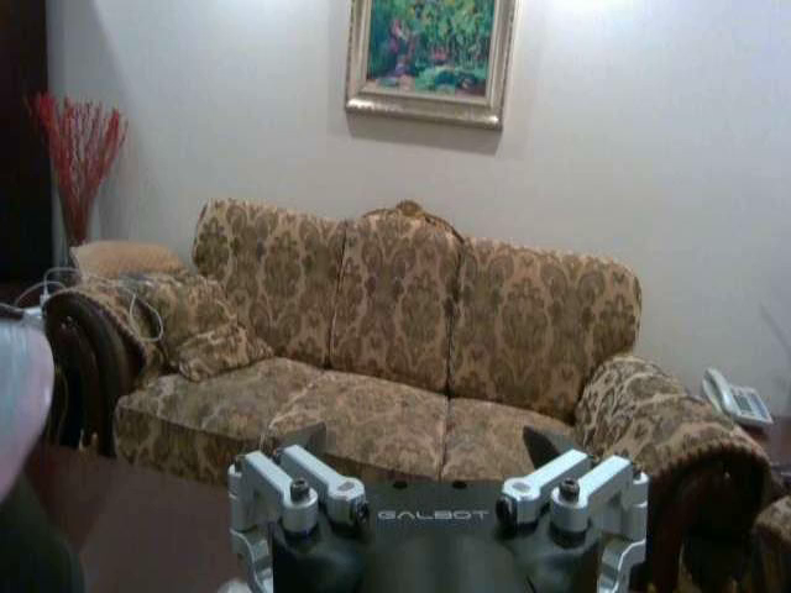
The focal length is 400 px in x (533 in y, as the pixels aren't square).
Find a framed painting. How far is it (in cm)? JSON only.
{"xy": [427, 58], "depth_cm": 199.3}
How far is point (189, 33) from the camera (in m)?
2.192
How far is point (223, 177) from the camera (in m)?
2.240
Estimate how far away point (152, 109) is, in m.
2.272
